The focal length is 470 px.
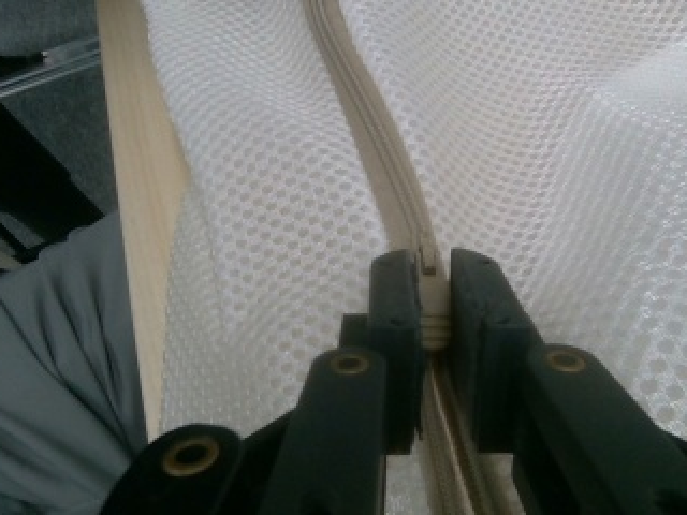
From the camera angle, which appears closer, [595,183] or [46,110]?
[595,183]

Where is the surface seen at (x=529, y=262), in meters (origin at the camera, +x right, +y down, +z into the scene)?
(0.048, 0.001, 0.117)

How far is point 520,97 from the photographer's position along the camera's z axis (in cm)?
16.1

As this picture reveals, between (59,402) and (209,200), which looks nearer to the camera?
(209,200)

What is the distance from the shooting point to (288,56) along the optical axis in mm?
163

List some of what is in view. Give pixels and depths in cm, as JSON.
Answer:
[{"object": "closed zipper track", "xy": [363, 119], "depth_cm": 13.3}]

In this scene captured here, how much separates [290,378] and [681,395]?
0.08 m

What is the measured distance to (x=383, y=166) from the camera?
0.12 m

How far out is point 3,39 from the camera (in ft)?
3.92

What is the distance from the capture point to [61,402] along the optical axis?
0.728ft

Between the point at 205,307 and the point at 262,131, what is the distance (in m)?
0.05

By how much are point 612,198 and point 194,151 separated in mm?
123

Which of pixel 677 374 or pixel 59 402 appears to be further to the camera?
pixel 59 402

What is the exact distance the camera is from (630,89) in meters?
0.15

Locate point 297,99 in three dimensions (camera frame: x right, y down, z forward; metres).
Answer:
(-0.014, -0.049, 0.146)

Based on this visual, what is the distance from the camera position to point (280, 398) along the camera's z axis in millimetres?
97

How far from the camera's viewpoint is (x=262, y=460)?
0.204 feet
